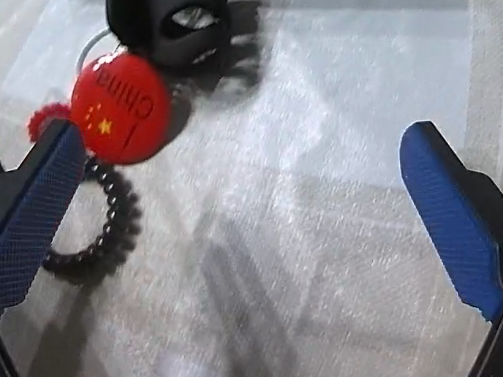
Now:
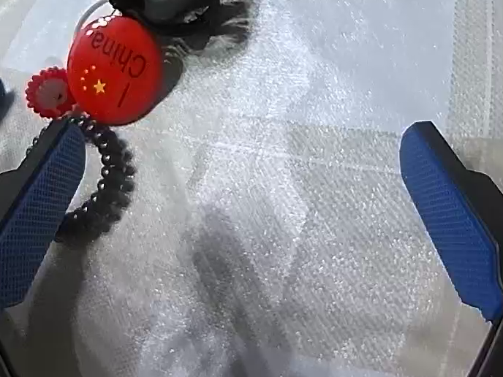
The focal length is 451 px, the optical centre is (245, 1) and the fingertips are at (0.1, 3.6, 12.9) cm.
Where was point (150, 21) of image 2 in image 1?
[159, 63]
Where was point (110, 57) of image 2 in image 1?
[116, 96]
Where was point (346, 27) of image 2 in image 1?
[360, 76]
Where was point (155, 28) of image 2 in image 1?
[163, 70]
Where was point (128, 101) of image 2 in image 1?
[134, 142]
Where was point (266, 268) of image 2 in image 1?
[275, 317]
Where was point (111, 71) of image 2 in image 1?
[117, 111]
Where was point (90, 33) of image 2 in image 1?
[96, 69]
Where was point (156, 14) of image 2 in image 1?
[166, 57]
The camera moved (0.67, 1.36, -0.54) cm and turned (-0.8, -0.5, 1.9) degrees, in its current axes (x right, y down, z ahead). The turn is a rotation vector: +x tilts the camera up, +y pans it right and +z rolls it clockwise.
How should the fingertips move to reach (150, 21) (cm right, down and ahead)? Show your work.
Match in image 1: (159, 63)
Lens distortion: small
Corrected for the turn = (159, 63) rotated by (0.8, 0.5, -1.9) degrees = (165, 59)
Parallax in y = 59 - 21 = 38 px
Pixels from centre = 59 - 1 = 58 px
Depth = (focal length · move down - pixels from centre · move ahead) / parallax = (451 · 1.36 - 58 · (-0.54)) / 38 = (613.36 - (-31.32)) / 38 = 644.68 / 38 = 17.0 cm
Right of the camera = (x - centre x) · depth / focal length = (150 - 245) · 17.0 / 451 = -3.6 cm
Down from the camera = (y - centre y) · depth / focal length = (21 - 1) · 17.0 / 451 = 0.8 cm
Offset = (right, down, depth) - fingertips = (-3.6, 0.8, 17.0) - (0.1, 3.6, 12.9) = (-3.7, -2.8, 4.1) cm
Is that point where the fingertips would close? no
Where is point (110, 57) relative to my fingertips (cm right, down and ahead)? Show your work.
Match in image 1: (116, 96)
Lens distortion: too large to triangulate
Estimated depth ≈ 16.5 cm
Right of the camera ≈ -5.1 cm
Down from the camera ≈ 2.1 cm
Offset = (right, down, depth) - fingertips = (-5.1, 2.1, 16.5) - (0.1, 3.6, 12.9) = (-5.2, -1.5, 3.6) cm
Is that point where the fingertips would close? no
